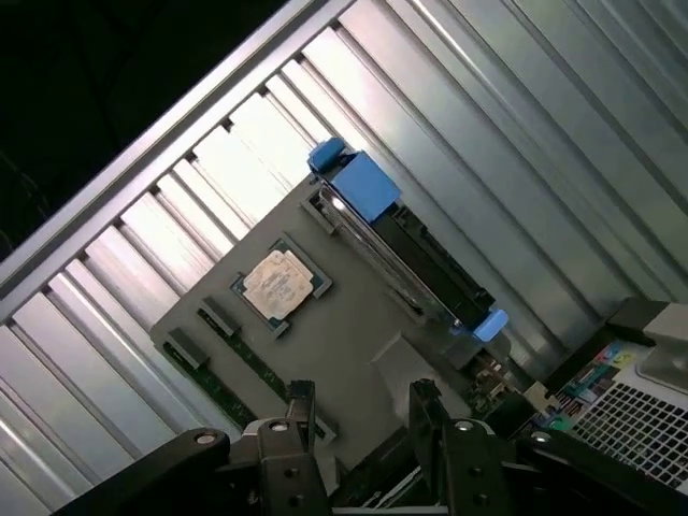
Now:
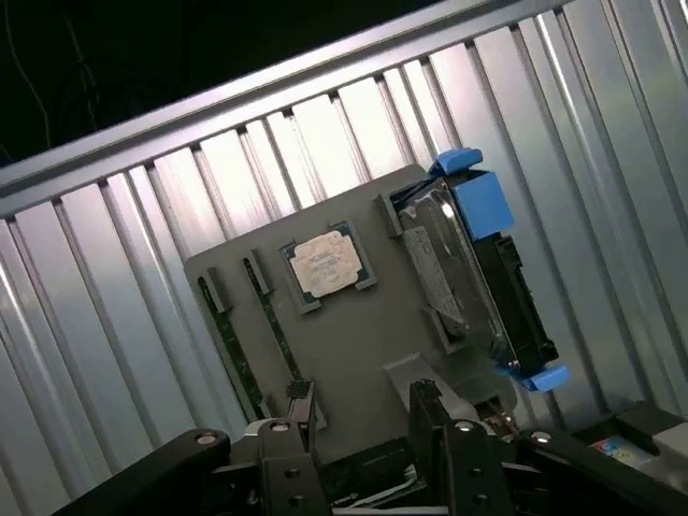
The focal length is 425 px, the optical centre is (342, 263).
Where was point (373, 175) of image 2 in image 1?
[293, 185]
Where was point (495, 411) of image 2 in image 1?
[484, 364]
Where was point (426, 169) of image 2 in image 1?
hidden
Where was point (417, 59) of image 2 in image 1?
[292, 59]
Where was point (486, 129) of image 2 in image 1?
[383, 99]
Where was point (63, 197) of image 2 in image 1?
[15, 316]
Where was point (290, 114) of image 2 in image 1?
[194, 157]
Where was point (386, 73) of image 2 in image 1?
[268, 83]
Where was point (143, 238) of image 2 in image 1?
[105, 328]
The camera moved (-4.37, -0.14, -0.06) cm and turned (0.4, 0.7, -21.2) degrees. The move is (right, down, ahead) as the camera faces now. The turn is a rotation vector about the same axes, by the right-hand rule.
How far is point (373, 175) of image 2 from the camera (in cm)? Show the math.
Match in image 1: (293, 185)
Lens distortion: small
With the camera's turn undone = (293, 185) rotated by (-0.4, -0.7, 21.2) degrees = (319, 175)
Shift in x = 319 - 373 = -54 px
Pixels from centre = 319 - 342 = -23 px
Depth = (focal length * move right - pixels from centre * move ahead) / shift = (425 * (-4.37) - (-23) * (-0.06)) / (-54) = (-1857.25 - 1.38) / (-54) = -1858.63 / (-54) = 34.4 cm
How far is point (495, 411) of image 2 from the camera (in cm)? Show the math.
Match in image 1: (484, 364)
Lens distortion: small
With the camera's turn undone = (484, 364) rotated by (-0.4, -0.7, 21.2) degrees = (432, 410)
Shift in x = 432 - 495 = -63 px
Pixels from centre = 432 - 342 = 90 px
Depth = (focal length * move right - pixels from centre * move ahead) / shift = (425 * (-4.37) - 90 * (-0.06)) / (-63) = (-1857.25 - (-5.4)) / (-63) = -1851.85 / (-63) = 29.4 cm
